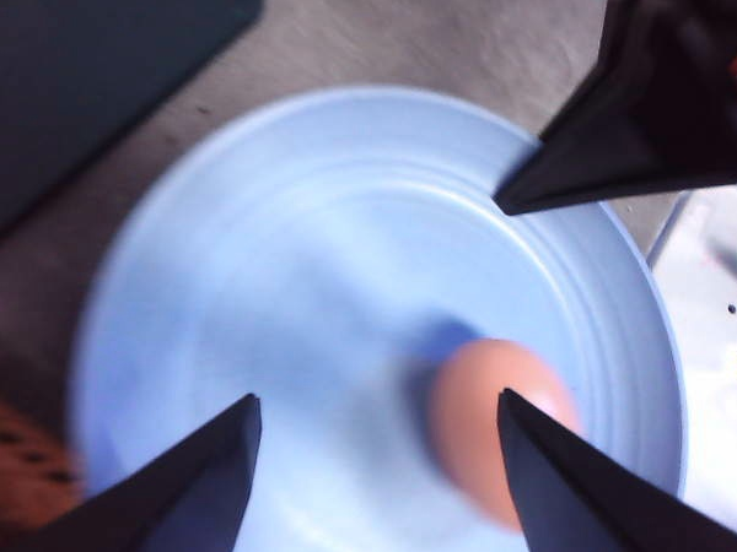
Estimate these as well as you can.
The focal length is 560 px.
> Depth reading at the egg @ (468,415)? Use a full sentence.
The camera is separated from the egg @ (468,415) by 0.185 m.
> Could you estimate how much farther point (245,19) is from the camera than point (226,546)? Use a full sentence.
The range offset of point (245,19) beyond point (226,546) is 0.222 m.
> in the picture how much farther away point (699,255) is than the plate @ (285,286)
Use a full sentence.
Point (699,255) sits deeper in the scene than the plate @ (285,286), by 0.148 m.
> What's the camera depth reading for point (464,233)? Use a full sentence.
Relative to the camera, point (464,233) sits at a depth of 0.228 m.
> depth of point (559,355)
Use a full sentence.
From the look of it, point (559,355) is 0.229 m from the camera.
